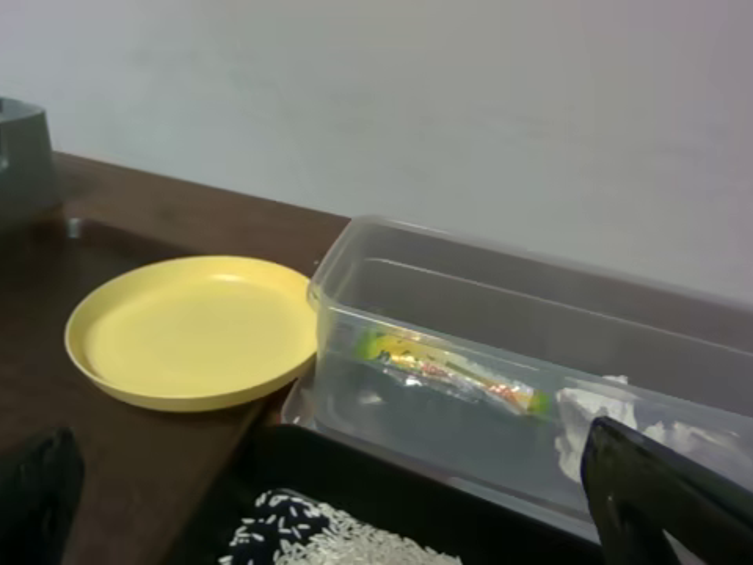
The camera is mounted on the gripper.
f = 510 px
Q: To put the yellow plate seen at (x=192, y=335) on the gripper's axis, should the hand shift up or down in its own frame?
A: down
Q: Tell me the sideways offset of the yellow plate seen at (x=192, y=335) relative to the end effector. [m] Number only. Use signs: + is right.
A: -0.100
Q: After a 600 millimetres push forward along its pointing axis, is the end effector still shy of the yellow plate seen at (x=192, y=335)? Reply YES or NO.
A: NO
